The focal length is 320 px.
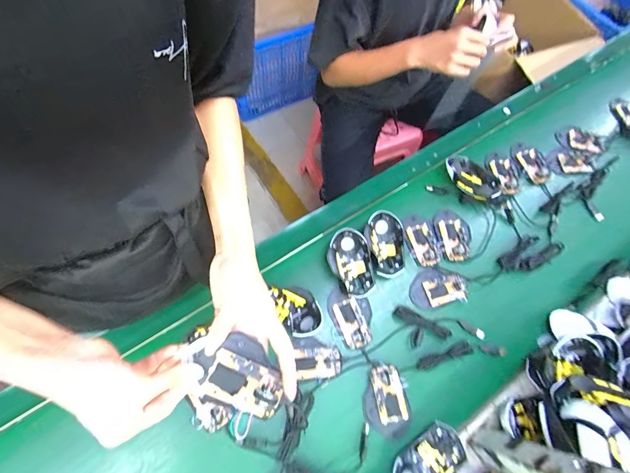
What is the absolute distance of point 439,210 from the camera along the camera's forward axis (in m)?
0.65

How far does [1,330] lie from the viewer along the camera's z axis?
26.7 centimetres

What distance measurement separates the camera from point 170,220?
1.147 ft

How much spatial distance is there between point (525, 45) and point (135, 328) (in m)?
1.40

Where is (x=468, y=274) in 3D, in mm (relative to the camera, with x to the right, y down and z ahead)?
(287, 71, 596)

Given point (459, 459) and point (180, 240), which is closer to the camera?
point (180, 240)

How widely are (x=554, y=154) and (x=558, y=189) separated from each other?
122mm

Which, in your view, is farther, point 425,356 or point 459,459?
point 425,356

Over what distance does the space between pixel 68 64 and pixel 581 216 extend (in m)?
0.88

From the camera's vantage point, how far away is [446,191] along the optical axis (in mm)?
675

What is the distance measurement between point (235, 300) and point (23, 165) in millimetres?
213

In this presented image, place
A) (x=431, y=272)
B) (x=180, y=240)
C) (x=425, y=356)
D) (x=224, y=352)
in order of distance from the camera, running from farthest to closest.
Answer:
(x=431, y=272) → (x=425, y=356) → (x=180, y=240) → (x=224, y=352)

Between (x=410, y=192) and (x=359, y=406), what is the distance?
426 millimetres

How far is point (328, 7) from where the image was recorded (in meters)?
0.68

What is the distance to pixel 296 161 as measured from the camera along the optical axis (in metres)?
1.61

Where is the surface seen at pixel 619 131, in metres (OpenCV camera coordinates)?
(0.737, -0.254, 0.769)

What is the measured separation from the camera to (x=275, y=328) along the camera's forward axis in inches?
13.49

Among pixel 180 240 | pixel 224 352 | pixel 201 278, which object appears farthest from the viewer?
pixel 201 278

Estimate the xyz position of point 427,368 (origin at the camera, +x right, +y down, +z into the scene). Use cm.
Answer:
(19.2, 22.4, 54.0)

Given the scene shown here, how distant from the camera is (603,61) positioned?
88.0cm

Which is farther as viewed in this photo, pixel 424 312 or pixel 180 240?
pixel 424 312

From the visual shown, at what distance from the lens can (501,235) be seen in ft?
2.14

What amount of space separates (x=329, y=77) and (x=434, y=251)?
1.622ft
